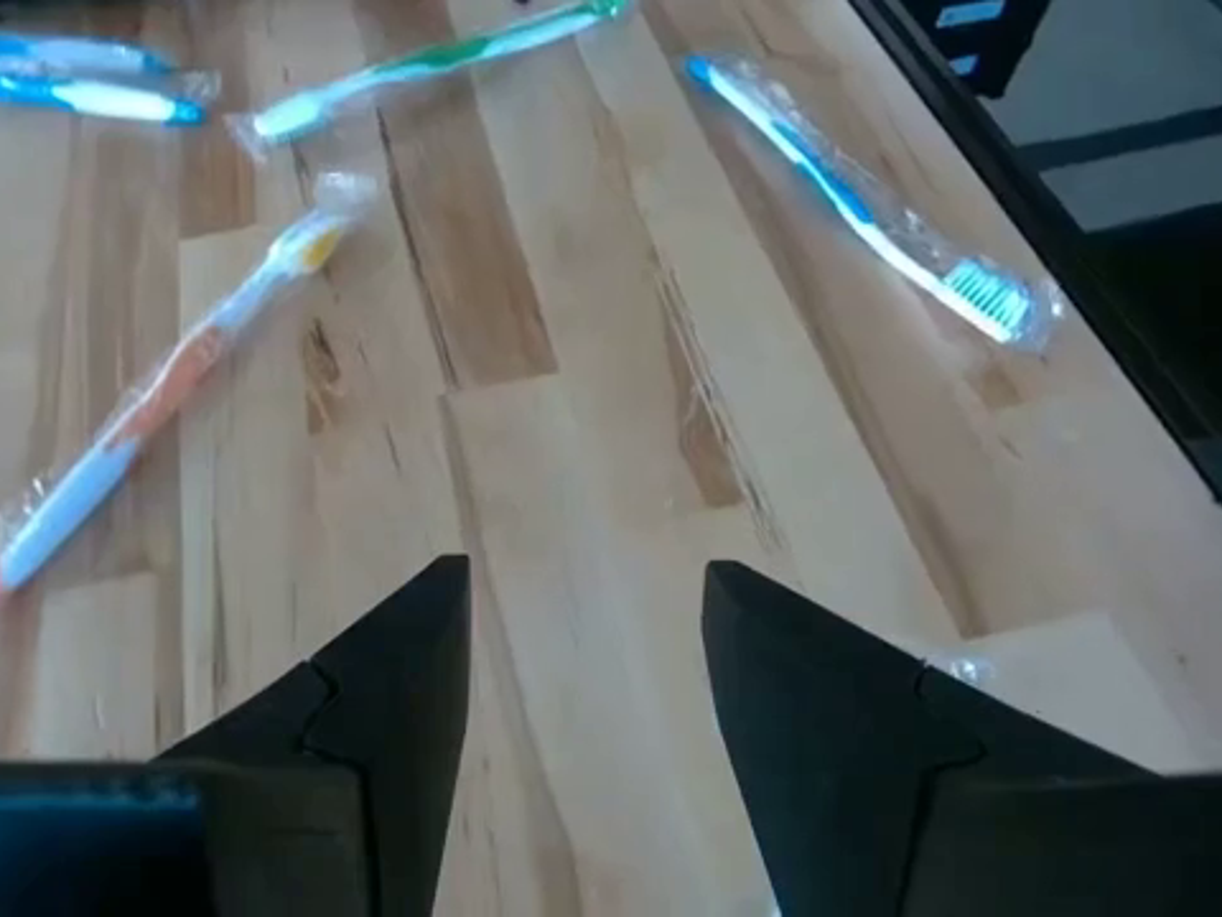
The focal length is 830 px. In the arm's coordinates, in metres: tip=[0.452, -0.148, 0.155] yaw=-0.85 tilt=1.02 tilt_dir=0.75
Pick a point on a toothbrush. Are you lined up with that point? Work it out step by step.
Toothbrush: at (1011, 309)
Spot straight below the gripper: (576, 850)
Error right in the picture ≈ 0.150 m
Error up in the picture ≈ 0.154 m
Picture right, in the arm's axes = (cos(yaw), sin(yaw)) = (cos(-0.85), sin(-0.85)) = (0.660, -0.751)
Picture up, in the arm's axes = (-sin(yaw), cos(yaw)) = (0.751, 0.660)
Move = error right × picture right + error up × picture up = 0.150 × (0.660, -0.751) + 0.154 × (0.751, 0.660) = (0.215, -0.011) m
Goal = tip + move = (0.452, -0.148) + (0.215, -0.011) = (0.667, -0.159) m
Length of the move = √(0.215² + (-0.011)²) = 0.215 m
Lined up (within 0.02 m)? 0.215 ≥ 0.02, so no
